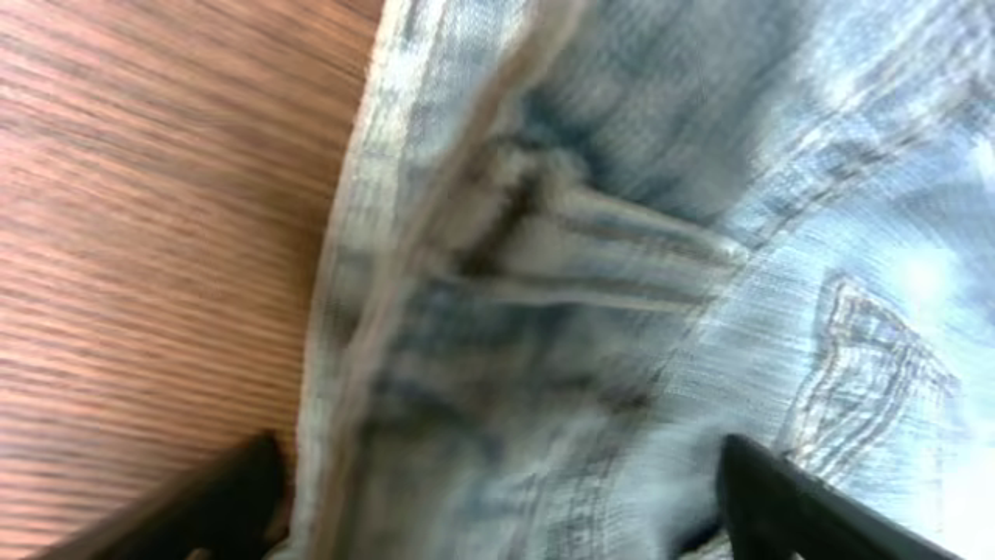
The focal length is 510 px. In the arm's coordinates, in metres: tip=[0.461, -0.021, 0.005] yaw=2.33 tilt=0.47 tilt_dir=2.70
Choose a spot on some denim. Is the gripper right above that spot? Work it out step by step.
Denim: at (686, 269)
Spot straight below the gripper: (467, 424)
Gap right in the image ≈ 0.052 m
Gap up in the image ≈ 0.029 m
Image right, in the arm's axes = (cos(yaw), sin(yaw)) = (cos(2.33), sin(2.33)) = (-0.688, 0.725)
Image up, in the arm's axes = (-sin(yaw), cos(yaw)) = (-0.725, -0.688)
Move = gap right × image right + gap up × image up = 0.052 × (-0.688, 0.725) + 0.029 × (-0.725, -0.688) = (-0.057, 0.018) m
Target = tip + move = (0.461, -0.021) + (-0.057, 0.018) = (0.404, -0.003) m
Length of the move = √((-0.057)² + 0.018²) = 0.060 m
Lined up (within 0.02 m)? 0.060 ≥ 0.02, so no
